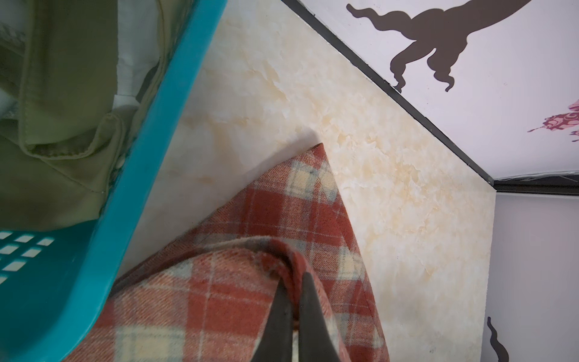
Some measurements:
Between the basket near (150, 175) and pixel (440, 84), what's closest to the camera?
The basket near (150, 175)
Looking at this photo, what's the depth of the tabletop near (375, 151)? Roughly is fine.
34 cm
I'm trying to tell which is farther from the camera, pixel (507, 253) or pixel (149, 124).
Pixel (507, 253)
